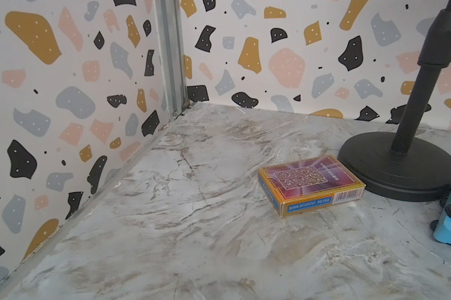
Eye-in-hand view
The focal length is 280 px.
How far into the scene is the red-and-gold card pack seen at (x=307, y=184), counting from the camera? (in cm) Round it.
29 cm.
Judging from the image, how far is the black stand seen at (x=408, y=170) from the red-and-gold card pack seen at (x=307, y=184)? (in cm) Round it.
11 cm.
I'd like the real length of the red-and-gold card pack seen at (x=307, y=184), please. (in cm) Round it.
9 cm.
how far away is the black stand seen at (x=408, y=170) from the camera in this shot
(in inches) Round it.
12 in.
